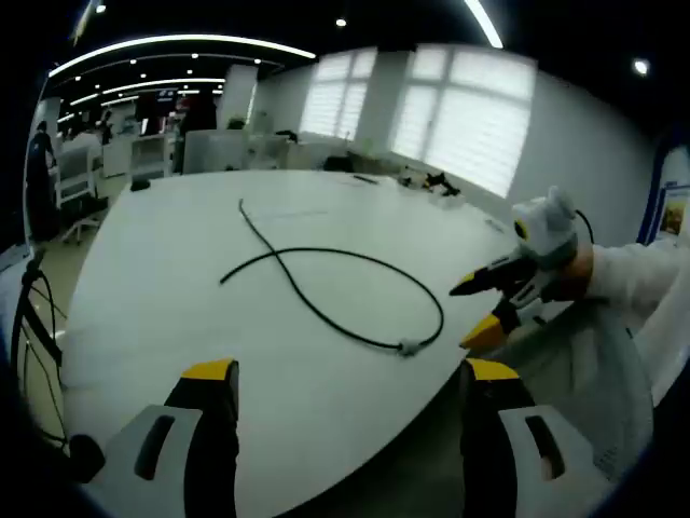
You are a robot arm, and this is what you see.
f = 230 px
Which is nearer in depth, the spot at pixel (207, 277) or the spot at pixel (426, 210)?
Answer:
the spot at pixel (207, 277)
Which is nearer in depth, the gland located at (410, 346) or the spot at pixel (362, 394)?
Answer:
the spot at pixel (362, 394)
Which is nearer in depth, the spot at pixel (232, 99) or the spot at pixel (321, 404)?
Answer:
the spot at pixel (321, 404)
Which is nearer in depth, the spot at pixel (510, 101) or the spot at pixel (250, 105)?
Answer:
the spot at pixel (510, 101)
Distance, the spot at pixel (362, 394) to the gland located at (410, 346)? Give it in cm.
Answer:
10.4 cm
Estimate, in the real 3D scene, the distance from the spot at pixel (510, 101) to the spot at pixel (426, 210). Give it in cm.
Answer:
190.6 cm
